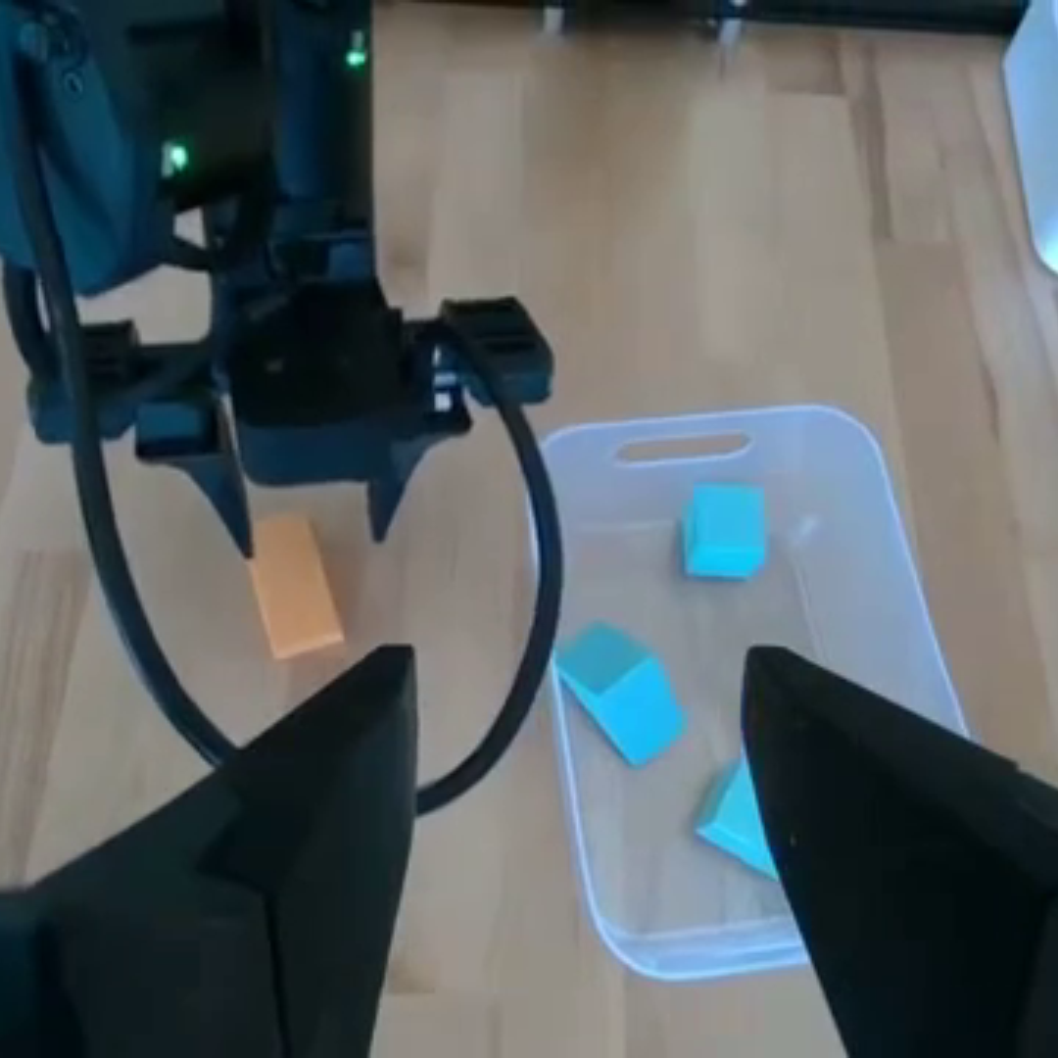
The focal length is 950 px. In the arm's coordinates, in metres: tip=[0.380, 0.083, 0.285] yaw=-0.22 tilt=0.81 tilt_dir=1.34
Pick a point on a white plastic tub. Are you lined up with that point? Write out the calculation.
White plastic tub: pixel (695, 921)
Spot straight below the gripper: (489, 894)
Gap right in the image ≈ 0.082 m
Gap up in the image ≈ -0.009 m
Image right, in the arm's axes = (cos(yaw), sin(yaw)) = (cos(-0.22), sin(-0.22)) = (0.976, -0.218)
Image up, in the arm's axes = (-sin(yaw), cos(yaw)) = (0.218, 0.976)
Move = gap right × image right + gap up × image up = 0.082 × (0.976, -0.218) + (-0.009) × (0.218, 0.976) = (0.078, -0.027) m
Goal = tip + move = (0.380, 0.083) + (0.078, -0.027) = (0.458, 0.056) m
Length of the move = √(0.078² + (-0.027)²) = 0.083 m
Lined up (within 0.02 m)? 0.083 ≥ 0.02, so no
